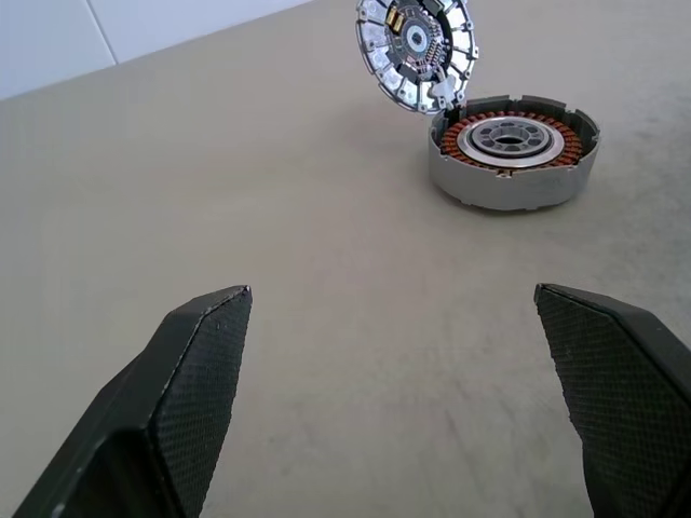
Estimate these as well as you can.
<question>In this picture, how far from the camera is the spot at pixel 656,494?
1) 96 millimetres
2) 63 millimetres</question>
<answer>2)</answer>
<question>Work out how far the spot at pixel 653,126 is from the camera's viewpoint.
1) 149 millimetres
2) 269 millimetres
3) 488 millimetres
4) 882 millimetres</question>
<answer>2)</answer>
<question>Looking at this photo, would you say the spot at pixel 443,221 is nearer to the camera than the spot at pixel 219,18?
1) No
2) Yes</question>
<answer>2)</answer>
<question>Determine whether the spot at pixel 581,182 is located at a distance greater than 100 millimetres from the camera.
1) No
2) Yes</question>
<answer>2)</answer>
<question>Estimate depth: the spot at pixel 108,38.
1) 487 millimetres
2) 1011 millimetres
3) 702 millimetres
4) 338 millimetres</question>
<answer>1)</answer>
<question>Could you estimate how far the spot at pixel 578,176 is from the camera?
1) 355 millimetres
2) 215 millimetres</question>
<answer>2)</answer>
<question>how far away is the spot at pixel 219,18 from the spot at pixel 581,182
1) 1055 millimetres
2) 1517 millimetres
3) 734 millimetres
4) 511 millimetres</question>
<answer>4)</answer>
